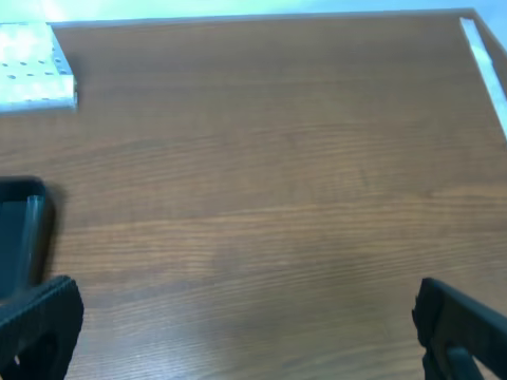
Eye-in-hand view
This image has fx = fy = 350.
How far does the hand have to reach forward to get level with the black tray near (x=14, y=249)? Report lengths in millimetres. Use a full sentence.
Answer: Along the gripper's pointing direction, the black tray lies ahead of the fingertips by 188 millimeters.
to reach the black tray do the jaws go right? Write 1 for yes and 0 for no.
Answer: 0
